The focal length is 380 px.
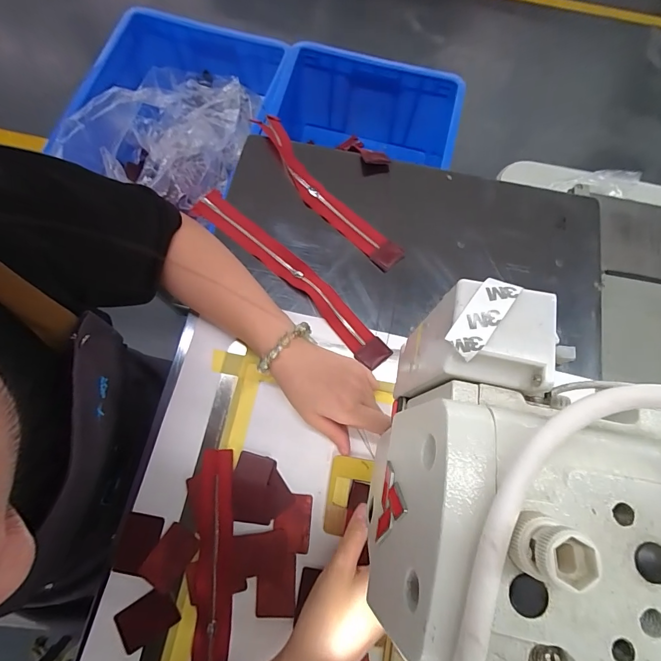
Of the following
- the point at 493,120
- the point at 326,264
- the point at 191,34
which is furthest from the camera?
the point at 493,120

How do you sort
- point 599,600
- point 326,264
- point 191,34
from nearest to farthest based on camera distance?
1. point 599,600
2. point 326,264
3. point 191,34

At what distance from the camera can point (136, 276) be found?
0.367m

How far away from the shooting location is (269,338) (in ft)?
1.167

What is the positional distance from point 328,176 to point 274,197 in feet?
0.284

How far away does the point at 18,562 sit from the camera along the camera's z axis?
10.3 centimetres

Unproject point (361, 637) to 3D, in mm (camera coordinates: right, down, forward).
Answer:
(22, 218, 267)

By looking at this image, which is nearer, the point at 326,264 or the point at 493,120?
the point at 326,264

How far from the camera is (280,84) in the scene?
0.859m

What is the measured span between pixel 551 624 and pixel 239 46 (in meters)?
1.031

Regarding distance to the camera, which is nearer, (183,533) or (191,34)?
(183,533)

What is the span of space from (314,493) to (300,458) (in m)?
0.035

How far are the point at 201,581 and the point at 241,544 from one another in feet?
0.150

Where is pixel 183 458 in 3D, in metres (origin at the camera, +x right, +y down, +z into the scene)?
(-0.148, 0.128, 0.377)

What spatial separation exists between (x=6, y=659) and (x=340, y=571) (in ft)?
3.069

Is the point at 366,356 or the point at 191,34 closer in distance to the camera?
the point at 366,356

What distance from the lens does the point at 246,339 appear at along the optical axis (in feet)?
1.212

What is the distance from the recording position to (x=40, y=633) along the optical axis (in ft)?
2.643

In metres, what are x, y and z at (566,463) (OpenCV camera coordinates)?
(0.087, 0.049, 0.138)

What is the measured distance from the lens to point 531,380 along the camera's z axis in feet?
0.532

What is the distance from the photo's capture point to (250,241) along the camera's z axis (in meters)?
0.449

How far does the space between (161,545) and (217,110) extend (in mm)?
796

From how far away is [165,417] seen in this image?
38.9cm
